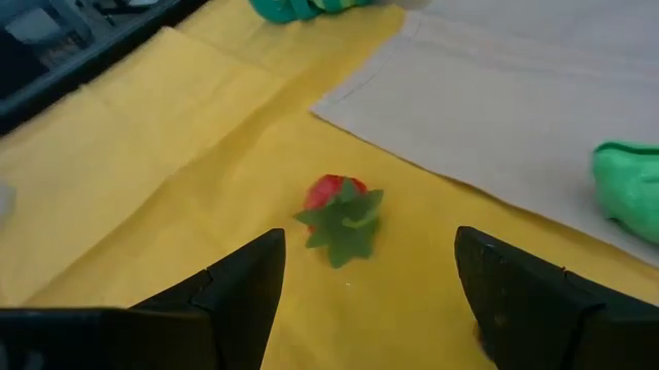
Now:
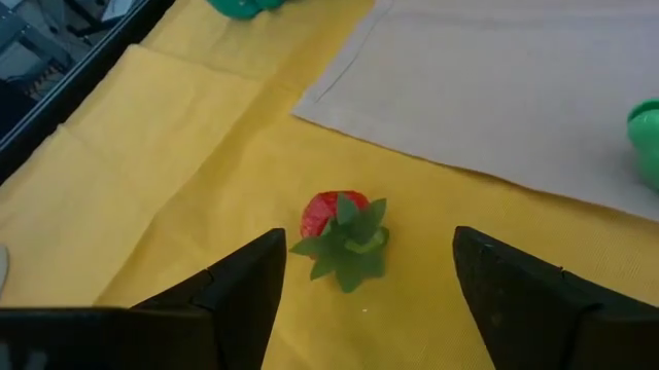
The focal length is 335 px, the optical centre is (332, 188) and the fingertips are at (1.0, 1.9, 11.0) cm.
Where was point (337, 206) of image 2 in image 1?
[341, 186]
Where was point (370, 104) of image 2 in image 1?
[381, 113]
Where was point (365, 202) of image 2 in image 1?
[364, 189]
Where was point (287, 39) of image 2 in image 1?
[316, 47]
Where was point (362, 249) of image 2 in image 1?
[357, 224]
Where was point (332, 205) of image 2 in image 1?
[337, 184]
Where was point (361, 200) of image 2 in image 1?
[362, 187]
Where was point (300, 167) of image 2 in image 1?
[310, 154]
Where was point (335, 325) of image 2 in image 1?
[323, 298]
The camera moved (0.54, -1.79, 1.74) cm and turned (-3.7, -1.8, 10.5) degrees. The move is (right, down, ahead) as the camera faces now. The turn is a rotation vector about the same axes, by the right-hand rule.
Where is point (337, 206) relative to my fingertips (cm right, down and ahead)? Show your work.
In image 1: (341, 186)
Lens distortion: small
With the camera's turn undone = (341, 186) rotated by (3.7, 1.8, -10.5) degrees = (349, 162)
Shift in y = 162 - 206 = -44 px
Pixels from centre = 162 - 188 = -26 px
Depth = (focal length · move down - pixels from centre · move ahead) / shift = (335 · (-1.79) - (-26) · 1.74) / (-44) = (-599.65 - (-45.24)) / (-44) = -554.41 / (-44) = 12.6 cm
Right of the camera = (x - centre x) · depth / focal length = (337 - 332) · 12.6 / 335 = 0.2 cm
Down from the camera = (y - centre y) · depth / focal length = (206 - 188) · 12.6 / 335 = 0.7 cm
From the fingertips = (right, down, depth) - fingertips = (0.2, 0.7, 12.6) - (1.0, 1.9, 11.0) = (-0.8, -1.2, 1.6) cm
Would the fingertips close on that exact spot? no
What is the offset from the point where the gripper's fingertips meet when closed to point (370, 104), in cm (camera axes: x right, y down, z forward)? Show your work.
In image 1: (381, 113)
Lens distortion: small
With the camera's turn undone = (381, 113) rotated by (3.7, 1.8, -10.5) degrees = (376, 81)
Shift in y = 81 - 104 = -23 px
Pixels from centre = 81 - 188 = -107 px
Depth = (focal length · move down - pixels from centre · move ahead) / shift = (335 · (-1.79) - (-107) · 1.74) / (-23) = (-599.65 - (-186.18)) / (-23) = -413.47 / (-23) = 18.0 cm
Right of the camera = (x - centre x) · depth / focal length = (370 - 332) · 18.0 / 335 = 2.0 cm
Down from the camera = (y - centre y) · depth / focal length = (104 - 188) · 18.0 / 335 = -4.5 cm
From the fingertips = (right, down, depth) - fingertips = (2.0, -4.5, 18.0) - (1.0, 1.9, 11.0) = (1.0, -6.4, 7.0) cm
Would the fingertips close on that exact spot? no
